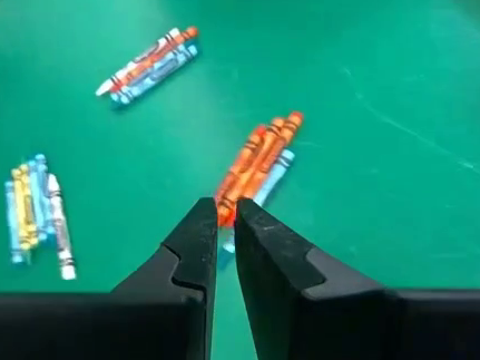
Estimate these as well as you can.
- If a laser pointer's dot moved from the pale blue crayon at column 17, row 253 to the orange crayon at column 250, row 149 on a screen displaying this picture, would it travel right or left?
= right
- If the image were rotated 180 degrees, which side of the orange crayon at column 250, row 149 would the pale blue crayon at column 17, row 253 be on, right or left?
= right
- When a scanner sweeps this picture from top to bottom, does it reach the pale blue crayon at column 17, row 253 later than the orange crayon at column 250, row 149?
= yes
